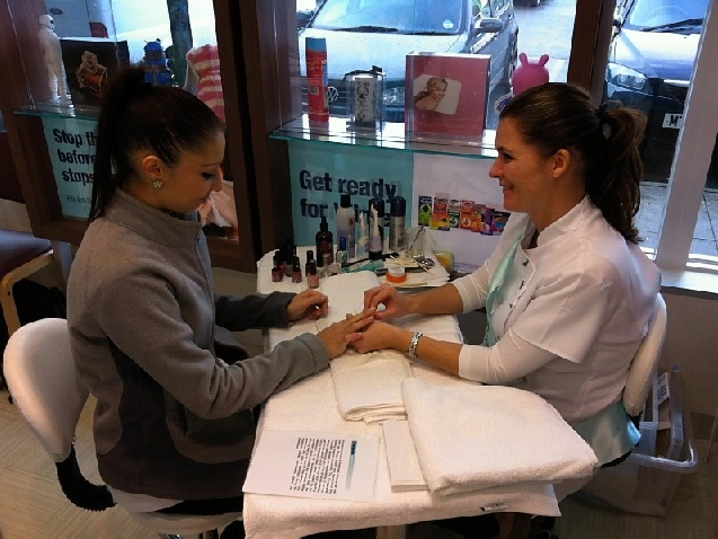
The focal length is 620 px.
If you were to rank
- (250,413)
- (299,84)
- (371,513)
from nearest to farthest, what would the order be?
(371,513) < (250,413) < (299,84)

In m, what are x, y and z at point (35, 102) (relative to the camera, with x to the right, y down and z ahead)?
(-1.17, -0.61, 2.25)

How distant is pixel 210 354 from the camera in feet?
3.80

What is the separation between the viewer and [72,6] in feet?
7.17

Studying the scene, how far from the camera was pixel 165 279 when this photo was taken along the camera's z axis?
1117 mm

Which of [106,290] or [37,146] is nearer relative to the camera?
[106,290]

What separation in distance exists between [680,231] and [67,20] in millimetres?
2217

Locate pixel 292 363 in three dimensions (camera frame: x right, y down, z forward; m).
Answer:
(-0.13, 0.19, 1.25)

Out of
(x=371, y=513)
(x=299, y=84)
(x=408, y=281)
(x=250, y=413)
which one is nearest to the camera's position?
(x=371, y=513)

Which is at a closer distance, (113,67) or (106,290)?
(106,290)

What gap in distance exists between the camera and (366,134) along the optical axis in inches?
74.8

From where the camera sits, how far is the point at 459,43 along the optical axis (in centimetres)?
179

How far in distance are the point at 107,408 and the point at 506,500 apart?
0.76m

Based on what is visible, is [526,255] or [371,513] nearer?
[371,513]

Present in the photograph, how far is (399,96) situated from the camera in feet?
6.26

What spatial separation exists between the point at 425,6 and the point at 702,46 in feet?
2.57

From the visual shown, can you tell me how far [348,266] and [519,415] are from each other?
2.67 feet

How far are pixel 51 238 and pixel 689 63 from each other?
7.54 ft

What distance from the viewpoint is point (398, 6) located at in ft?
5.99

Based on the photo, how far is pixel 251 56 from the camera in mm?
1789

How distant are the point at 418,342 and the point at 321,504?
1.46 ft

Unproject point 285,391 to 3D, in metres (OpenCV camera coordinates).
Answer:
(-0.15, 0.24, 1.24)

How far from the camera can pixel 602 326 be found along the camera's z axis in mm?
1248
